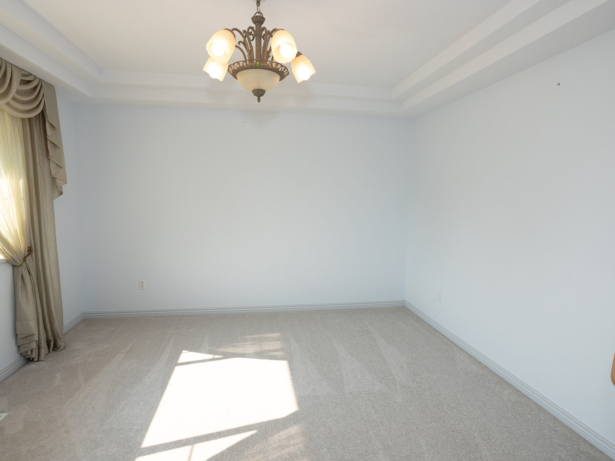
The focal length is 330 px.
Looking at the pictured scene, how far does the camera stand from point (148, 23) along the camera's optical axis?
7.53 feet

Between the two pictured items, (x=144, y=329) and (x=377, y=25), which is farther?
(x=144, y=329)

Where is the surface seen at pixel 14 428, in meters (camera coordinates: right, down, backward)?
(-1.87, 1.26, -2.06)

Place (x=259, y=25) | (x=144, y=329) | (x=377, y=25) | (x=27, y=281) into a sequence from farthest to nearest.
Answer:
(x=144, y=329), (x=27, y=281), (x=377, y=25), (x=259, y=25)

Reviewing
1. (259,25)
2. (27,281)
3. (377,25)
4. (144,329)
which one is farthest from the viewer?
(144,329)

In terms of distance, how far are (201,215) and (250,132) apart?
1.14 metres

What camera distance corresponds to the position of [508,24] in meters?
2.05

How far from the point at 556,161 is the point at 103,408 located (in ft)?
11.8

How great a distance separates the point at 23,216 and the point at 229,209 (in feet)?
6.17

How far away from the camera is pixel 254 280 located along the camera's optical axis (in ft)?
13.4

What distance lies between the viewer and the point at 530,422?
220 cm

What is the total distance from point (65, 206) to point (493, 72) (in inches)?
166

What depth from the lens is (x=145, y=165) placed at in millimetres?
3707

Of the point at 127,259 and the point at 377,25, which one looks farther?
the point at 127,259

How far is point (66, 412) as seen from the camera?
2.22 metres

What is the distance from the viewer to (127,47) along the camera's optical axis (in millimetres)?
2664

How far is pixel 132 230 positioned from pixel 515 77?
4062mm

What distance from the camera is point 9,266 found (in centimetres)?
264

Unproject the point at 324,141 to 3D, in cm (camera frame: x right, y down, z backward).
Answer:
(21, -111, -402)

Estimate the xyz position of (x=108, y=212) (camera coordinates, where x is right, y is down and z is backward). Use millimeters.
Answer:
(-2278, -203, -3711)

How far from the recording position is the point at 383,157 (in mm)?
4181

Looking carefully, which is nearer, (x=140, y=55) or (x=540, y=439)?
(x=540, y=439)

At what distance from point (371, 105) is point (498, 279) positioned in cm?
230
